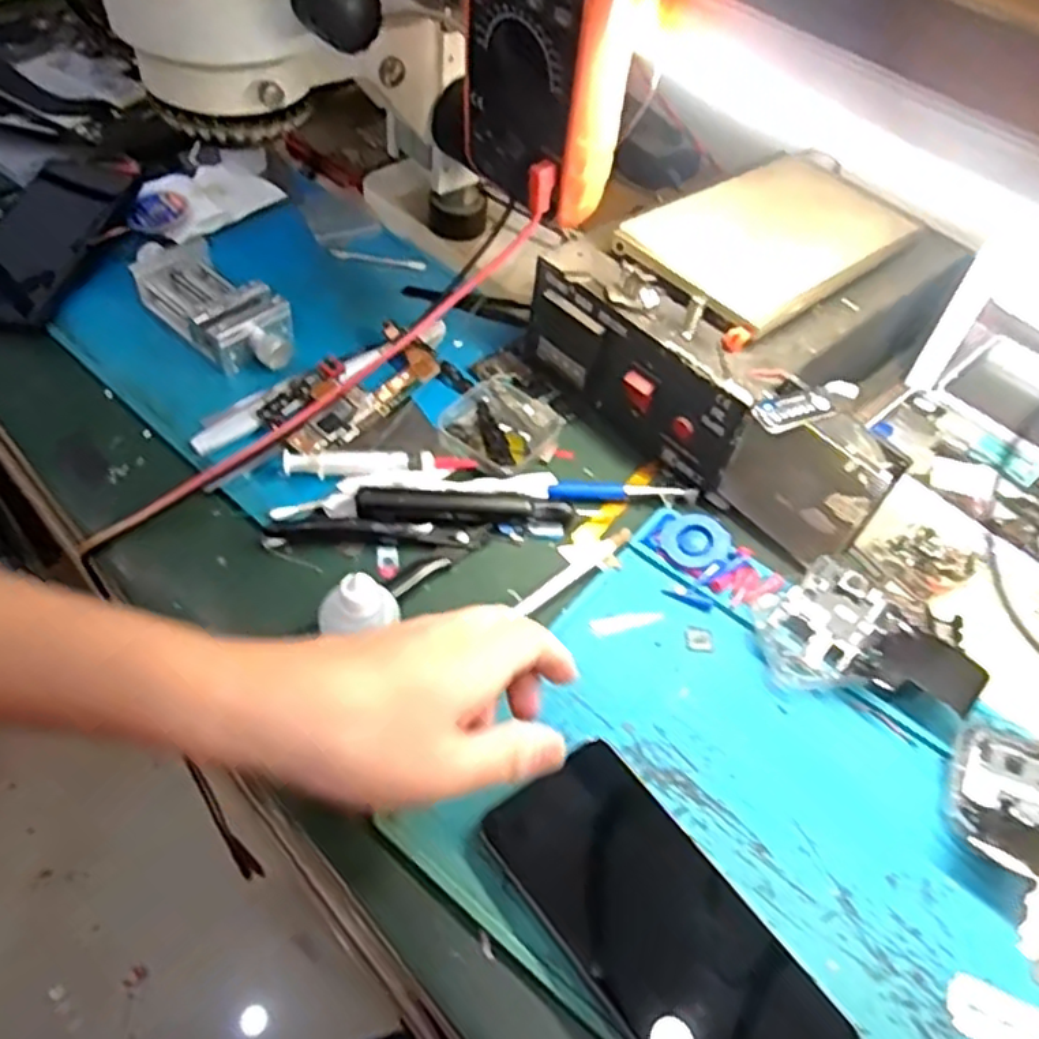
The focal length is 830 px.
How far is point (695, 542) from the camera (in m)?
0.469
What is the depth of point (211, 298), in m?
0.536
